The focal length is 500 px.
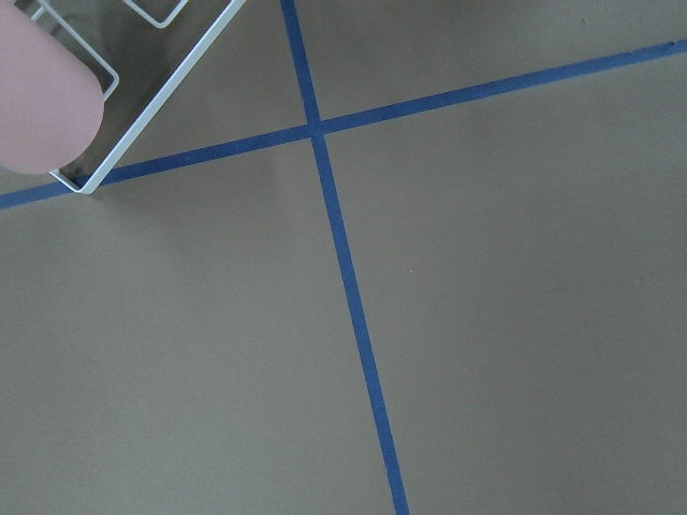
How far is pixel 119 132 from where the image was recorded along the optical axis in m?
0.36

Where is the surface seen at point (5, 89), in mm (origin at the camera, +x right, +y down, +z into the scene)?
(-173, -87, 253)

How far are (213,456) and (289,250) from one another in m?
0.16

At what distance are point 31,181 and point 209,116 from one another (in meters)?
0.14

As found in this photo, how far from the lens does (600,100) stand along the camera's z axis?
365 millimetres

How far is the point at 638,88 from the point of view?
0.36 meters

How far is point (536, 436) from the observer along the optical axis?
37.2 centimetres

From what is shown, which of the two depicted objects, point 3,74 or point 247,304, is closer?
point 3,74

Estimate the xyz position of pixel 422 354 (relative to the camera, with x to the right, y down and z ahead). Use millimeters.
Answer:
(58, 70, 370)

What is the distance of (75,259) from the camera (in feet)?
1.20

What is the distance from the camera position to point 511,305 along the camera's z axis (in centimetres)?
36.9

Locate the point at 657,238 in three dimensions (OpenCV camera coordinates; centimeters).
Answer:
(23.1, -1.6, 36.7)

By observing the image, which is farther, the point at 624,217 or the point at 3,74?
the point at 624,217

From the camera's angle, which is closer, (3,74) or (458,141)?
(3,74)

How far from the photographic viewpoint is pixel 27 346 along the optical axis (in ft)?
1.21

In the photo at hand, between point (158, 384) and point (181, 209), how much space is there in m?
0.13

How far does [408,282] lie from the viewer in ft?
1.21

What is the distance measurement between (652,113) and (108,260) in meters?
0.41

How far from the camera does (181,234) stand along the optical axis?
36.6 centimetres

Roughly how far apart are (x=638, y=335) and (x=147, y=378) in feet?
1.20

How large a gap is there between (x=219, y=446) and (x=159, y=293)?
122mm
